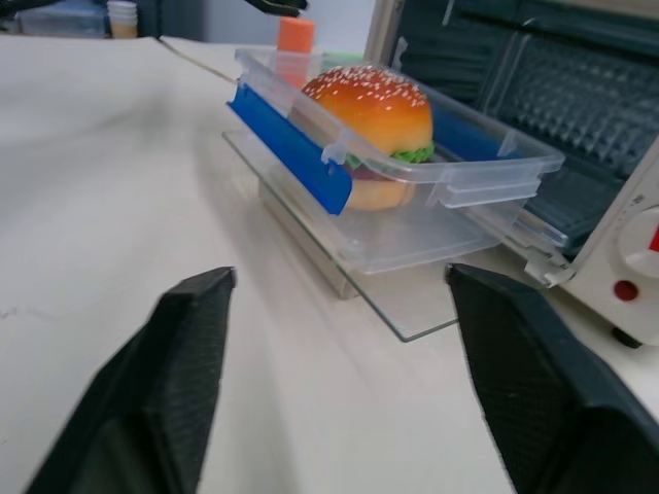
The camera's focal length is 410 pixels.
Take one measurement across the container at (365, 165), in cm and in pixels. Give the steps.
True size ≈ 20.8 cm
Endpoints: (231, 101), (505, 233)
Size in the image = sqrt((505 - 231)^2 + (233 - 101)^2) = 304 px
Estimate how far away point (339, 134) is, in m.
0.20
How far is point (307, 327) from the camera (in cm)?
22.0
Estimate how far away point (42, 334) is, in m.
0.19
